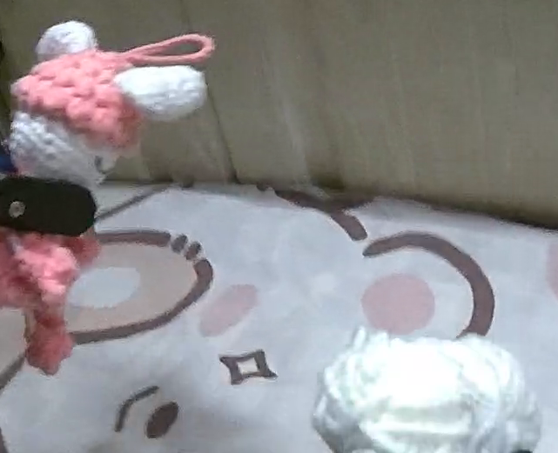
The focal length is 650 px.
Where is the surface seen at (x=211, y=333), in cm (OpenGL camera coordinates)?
(-4.1, -6.2, -38.0)

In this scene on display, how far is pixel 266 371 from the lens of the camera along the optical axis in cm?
34.5

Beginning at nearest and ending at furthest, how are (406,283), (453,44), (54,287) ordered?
(54,287) → (453,44) → (406,283)

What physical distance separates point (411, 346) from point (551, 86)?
0.248m

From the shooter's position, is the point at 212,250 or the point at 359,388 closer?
the point at 359,388

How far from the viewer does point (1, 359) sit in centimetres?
41.9

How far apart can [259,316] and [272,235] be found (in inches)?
2.78

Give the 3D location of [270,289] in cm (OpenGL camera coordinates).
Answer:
(-0.6, -3.8, -39.6)

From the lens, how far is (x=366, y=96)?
0.389m

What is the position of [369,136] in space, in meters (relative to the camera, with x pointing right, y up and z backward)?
(0.056, 0.057, -0.407)

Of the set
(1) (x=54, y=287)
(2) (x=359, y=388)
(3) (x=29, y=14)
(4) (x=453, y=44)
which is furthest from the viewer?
(3) (x=29, y=14)

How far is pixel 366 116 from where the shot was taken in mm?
398

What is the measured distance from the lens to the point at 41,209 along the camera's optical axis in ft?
0.688

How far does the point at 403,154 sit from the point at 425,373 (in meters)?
0.297

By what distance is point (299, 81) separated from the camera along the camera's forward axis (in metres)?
0.409

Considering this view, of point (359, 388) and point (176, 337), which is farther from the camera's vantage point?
point (176, 337)

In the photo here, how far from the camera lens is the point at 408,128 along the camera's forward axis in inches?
15.28

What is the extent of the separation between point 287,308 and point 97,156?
18.2cm

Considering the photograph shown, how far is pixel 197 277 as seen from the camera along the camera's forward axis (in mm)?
424

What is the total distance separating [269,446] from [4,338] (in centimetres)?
23.8

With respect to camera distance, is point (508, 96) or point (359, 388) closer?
point (359, 388)

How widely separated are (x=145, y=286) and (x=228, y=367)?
0.350ft

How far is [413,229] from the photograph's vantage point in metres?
0.402
